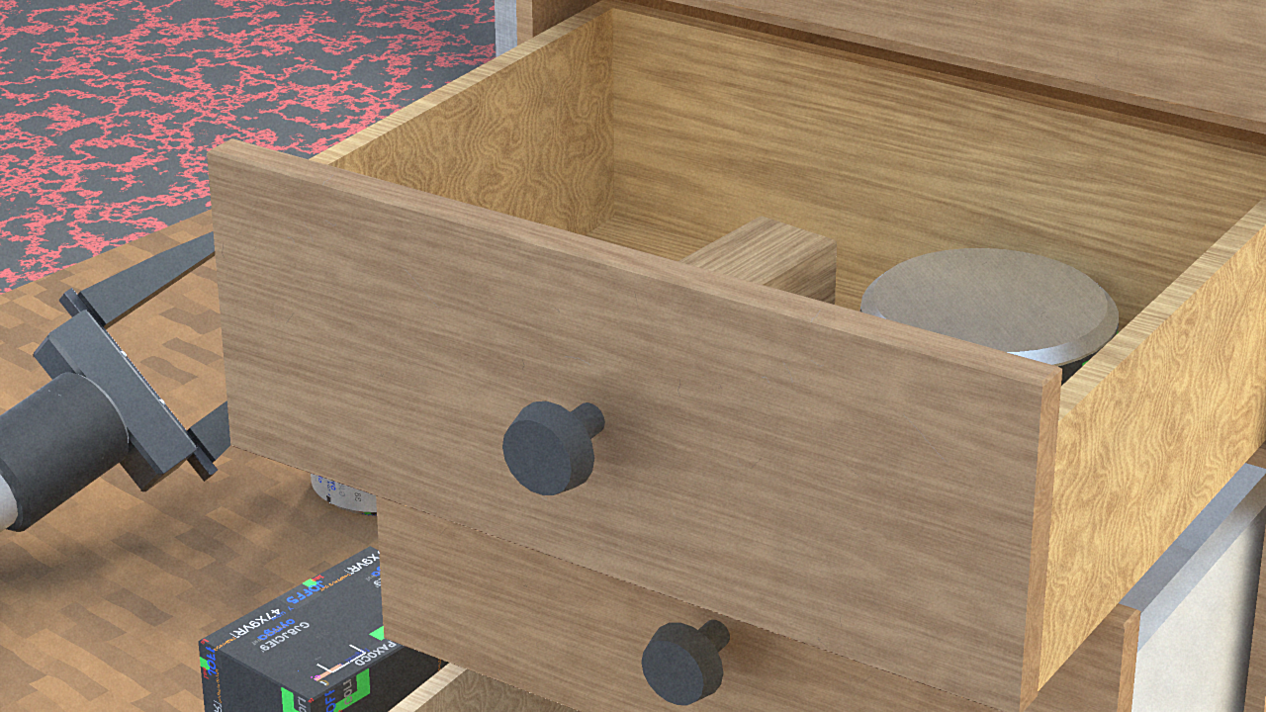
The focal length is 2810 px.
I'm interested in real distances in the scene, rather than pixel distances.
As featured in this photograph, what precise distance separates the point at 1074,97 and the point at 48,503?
24.68 inches

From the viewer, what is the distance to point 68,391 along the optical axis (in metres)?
1.507

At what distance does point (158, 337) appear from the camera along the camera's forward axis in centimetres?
176.0

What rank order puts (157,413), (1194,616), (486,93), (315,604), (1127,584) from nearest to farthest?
(1127,584), (1194,616), (486,93), (315,604), (157,413)

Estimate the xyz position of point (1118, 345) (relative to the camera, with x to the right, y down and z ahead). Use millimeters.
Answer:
(137, -3, 792)

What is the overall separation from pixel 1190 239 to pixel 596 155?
23.1 cm

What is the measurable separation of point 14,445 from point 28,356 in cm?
27.2

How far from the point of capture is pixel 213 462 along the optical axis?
1552 mm

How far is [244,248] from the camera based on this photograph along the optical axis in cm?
87.6

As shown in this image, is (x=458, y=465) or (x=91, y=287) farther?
(x=91, y=287)

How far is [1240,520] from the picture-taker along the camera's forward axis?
93.1cm

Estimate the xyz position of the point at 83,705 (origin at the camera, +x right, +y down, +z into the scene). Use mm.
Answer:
(-275, 175, 1406)

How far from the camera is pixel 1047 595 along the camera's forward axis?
0.780 m

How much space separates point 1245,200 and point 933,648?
0.220 m

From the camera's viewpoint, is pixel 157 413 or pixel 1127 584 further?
pixel 157 413

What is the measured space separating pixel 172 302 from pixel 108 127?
251.4 cm

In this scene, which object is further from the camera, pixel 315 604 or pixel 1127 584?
pixel 315 604

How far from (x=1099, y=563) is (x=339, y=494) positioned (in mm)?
807

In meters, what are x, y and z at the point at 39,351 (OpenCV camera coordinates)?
(-0.326, -0.002, 1.539)

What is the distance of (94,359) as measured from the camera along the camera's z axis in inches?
60.26

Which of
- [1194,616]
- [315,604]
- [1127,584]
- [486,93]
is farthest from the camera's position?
[315,604]

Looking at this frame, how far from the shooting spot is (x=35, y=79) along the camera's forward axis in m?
4.418

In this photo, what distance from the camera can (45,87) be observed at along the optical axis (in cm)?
438.9
